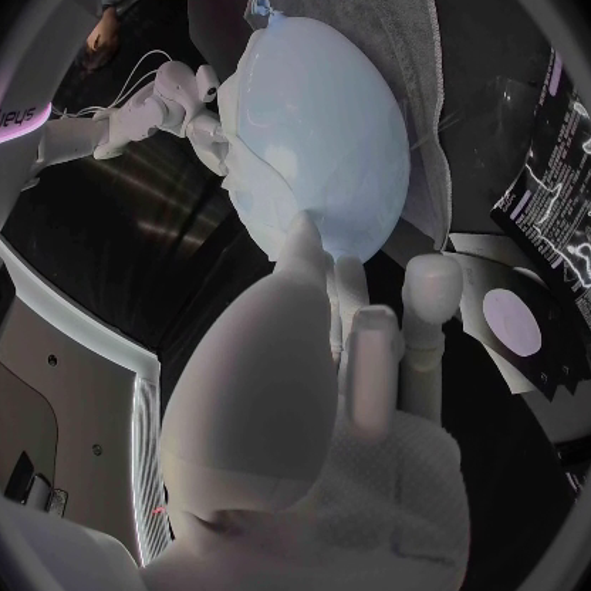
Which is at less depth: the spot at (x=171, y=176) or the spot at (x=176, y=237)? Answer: spot at (x=171, y=176)
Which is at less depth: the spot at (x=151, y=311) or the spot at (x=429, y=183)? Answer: spot at (x=429, y=183)
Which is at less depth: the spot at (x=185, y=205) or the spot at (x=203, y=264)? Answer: spot at (x=185, y=205)
